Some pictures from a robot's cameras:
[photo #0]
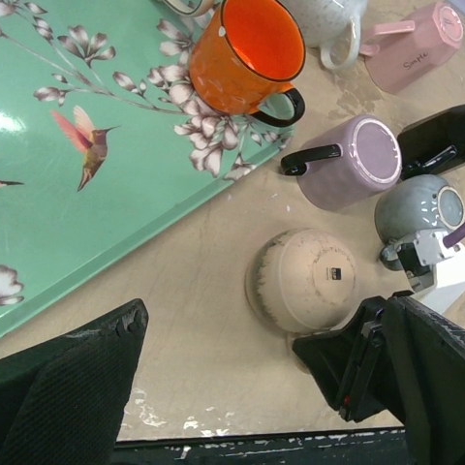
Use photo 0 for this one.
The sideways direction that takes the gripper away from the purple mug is left.
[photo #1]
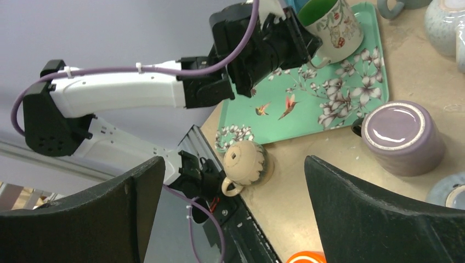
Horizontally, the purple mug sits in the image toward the right.
